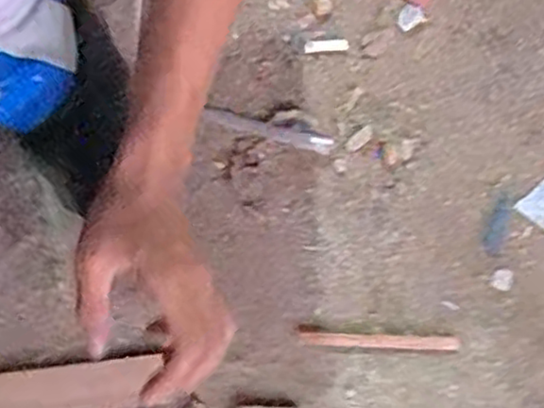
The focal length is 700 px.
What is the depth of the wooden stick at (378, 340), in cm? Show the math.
Edge pixels: (297, 336), (461, 345)
True size ≈ 12.5 cm
Size in the image = sqrt((461 - 297)^2 + (345 - 336)^2) = 164 px
Depth = focal length * true size / size in the image = 700 * 12.5 / 164 = 53.4 cm
